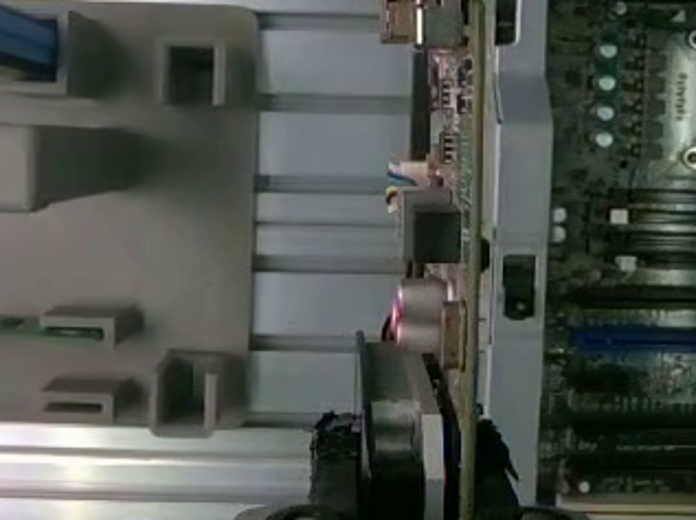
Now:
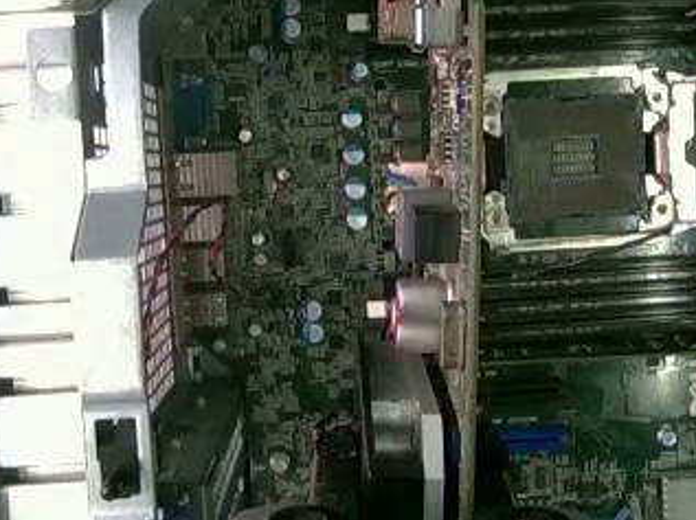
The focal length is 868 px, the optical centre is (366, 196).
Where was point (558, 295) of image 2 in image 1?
out of view
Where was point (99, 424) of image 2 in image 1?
[506, 257]
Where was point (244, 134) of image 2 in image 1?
hidden
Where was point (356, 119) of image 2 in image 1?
[612, 50]
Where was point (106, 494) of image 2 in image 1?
[507, 314]
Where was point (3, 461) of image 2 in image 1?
[258, 329]
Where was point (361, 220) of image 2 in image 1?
[605, 139]
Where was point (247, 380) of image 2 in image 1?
hidden
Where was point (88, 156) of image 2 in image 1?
[497, 44]
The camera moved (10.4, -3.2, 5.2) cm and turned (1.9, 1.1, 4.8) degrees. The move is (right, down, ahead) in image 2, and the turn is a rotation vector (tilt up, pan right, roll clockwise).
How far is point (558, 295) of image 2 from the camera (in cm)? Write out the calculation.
Same point in image 1: out of view, so can't triangulate
Depth by eye ≈ 36.1 cm
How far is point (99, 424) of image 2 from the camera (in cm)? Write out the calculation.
Same point in image 1: (506, 257)
Lens distortion: small
Without the rotation = (506, 257) rotated by (-1.9, -1.1, -4.8) degrees = (495, 275)
Parallax in x = 495 − 99 = 396 px
Pixels from centre = 495 − 366 = 129 px
Depth = (focal length × move right − pixels from centre × move ahead) / parallax = (868 × 10.4 − 129 × 5.2) / 396 = (9027.2 − 670.8) / 396 = 8356.4 / 396 = 21.1 cm
